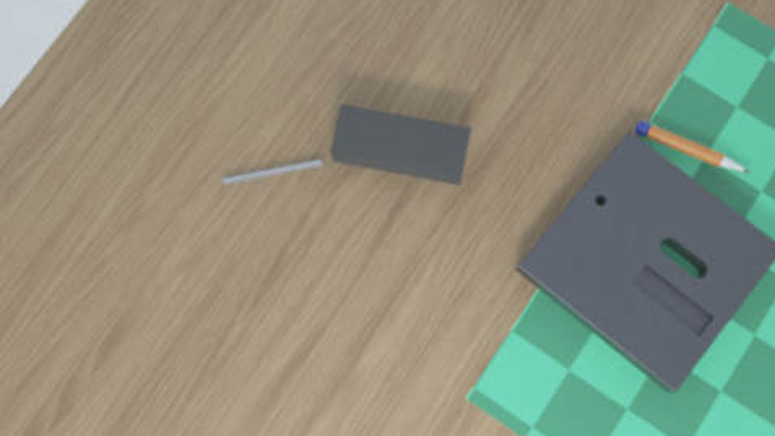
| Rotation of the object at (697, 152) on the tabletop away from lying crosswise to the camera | 24° |
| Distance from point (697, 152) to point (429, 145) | 7.5 in |
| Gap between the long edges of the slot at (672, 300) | 0.7 in |
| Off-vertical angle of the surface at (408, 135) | 90° |
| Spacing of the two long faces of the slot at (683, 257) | 0.5 in |
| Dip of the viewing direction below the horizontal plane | 75° |
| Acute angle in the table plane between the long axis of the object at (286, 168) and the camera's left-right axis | 11° |
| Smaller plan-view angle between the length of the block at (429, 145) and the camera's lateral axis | 12° |
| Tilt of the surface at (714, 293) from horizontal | 0° |
